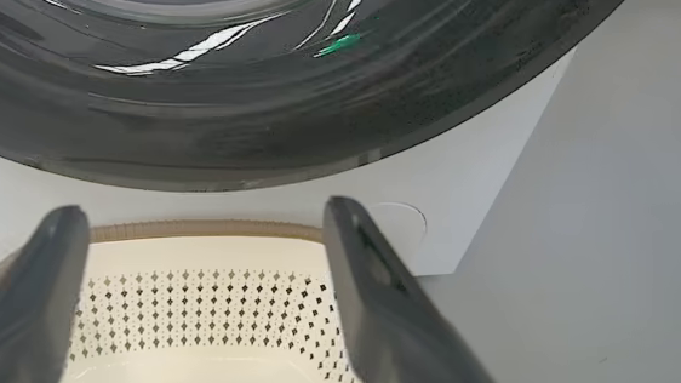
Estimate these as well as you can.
(1) Let me know the depth of the perforated basket at <176, 309>. [centimeters]
Solution: ~48.1 cm
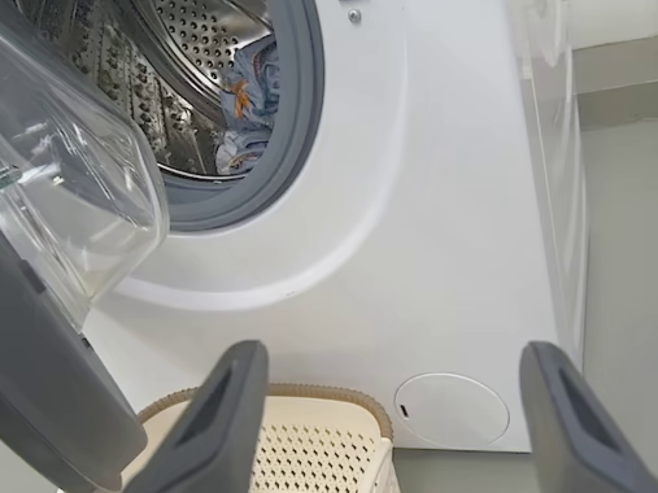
(2) Let me know the depth of the blue clothes at <243, 97>. [centimeters]
Solution: ~61.2 cm
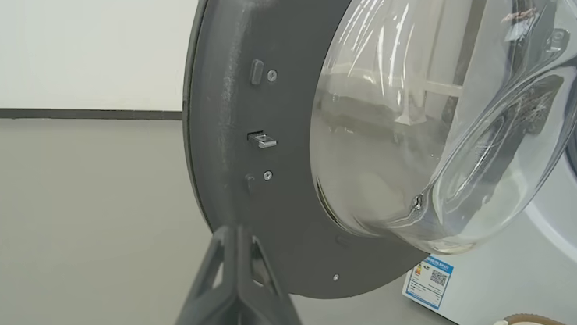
(3) Let me know the depth of the point at <94, 181>. [centimeters]
Solution: ~108.1 cm
